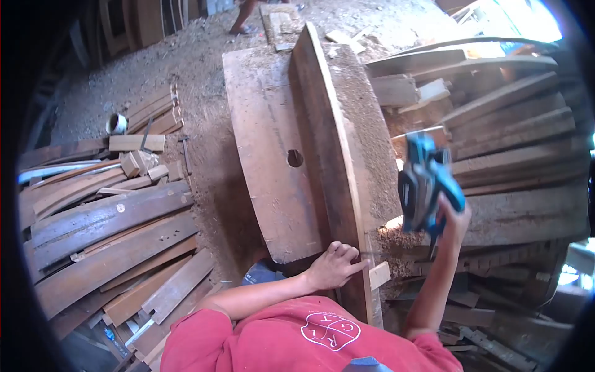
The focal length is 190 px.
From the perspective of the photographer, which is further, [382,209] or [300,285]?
[382,209]

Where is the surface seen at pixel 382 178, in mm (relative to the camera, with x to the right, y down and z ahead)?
(298, -62, 765)

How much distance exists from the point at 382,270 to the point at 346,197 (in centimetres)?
43.6

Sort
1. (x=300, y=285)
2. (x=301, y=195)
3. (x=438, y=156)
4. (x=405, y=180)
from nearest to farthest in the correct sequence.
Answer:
(x=438, y=156) → (x=405, y=180) → (x=300, y=285) → (x=301, y=195)

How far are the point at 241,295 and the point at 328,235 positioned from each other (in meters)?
0.401

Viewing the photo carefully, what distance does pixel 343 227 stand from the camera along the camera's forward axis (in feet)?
1.930

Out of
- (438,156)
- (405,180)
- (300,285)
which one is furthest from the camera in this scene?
(300,285)

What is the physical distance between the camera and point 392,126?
1222mm

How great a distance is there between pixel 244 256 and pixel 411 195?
3.867 ft

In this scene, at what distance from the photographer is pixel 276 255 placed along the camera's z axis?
640mm

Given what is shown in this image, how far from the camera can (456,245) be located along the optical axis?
0.319 m

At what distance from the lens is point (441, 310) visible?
32.2 cm

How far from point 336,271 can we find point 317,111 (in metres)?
0.499

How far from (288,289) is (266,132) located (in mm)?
508

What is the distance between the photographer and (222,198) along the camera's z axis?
1232mm

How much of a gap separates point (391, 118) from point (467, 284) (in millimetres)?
1395

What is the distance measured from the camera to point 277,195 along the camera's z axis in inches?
25.44

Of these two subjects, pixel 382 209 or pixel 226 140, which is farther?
pixel 226 140

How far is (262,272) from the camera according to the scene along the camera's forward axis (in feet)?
2.106

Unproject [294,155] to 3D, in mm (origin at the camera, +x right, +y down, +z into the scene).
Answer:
(-61, -133, 666)

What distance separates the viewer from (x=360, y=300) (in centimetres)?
54.9

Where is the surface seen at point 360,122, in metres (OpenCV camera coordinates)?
(0.206, -0.297, 0.746)
